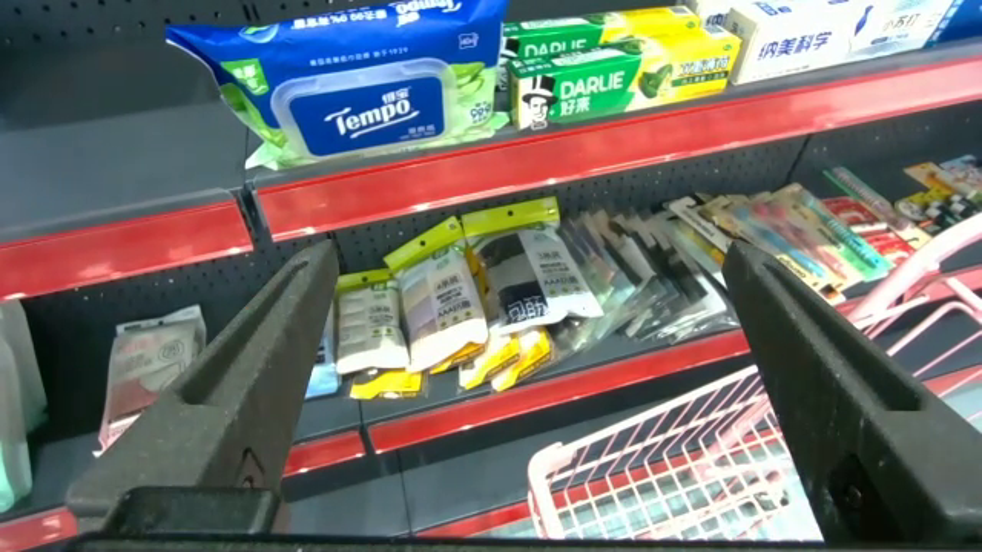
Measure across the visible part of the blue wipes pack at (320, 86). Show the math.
Real size ≈ 16.2 cm
Opposite edges: (223, 97), (495, 67)
Apparent size = √((495 − 223)² + (97 − 67)²) = 274 px
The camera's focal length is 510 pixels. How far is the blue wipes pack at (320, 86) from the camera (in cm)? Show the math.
Distance from the camera = focal length × real size / apparent size = 510 × 16.2 / 274 = 30.2 cm
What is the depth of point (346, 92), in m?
0.29
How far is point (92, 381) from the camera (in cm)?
70.8
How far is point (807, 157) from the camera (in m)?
0.90
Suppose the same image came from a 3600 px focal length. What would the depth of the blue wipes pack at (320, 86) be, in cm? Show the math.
Distance from the camera = focal length × real size / apparent size = 3600 × 16.2 / 274 = 212.8 cm
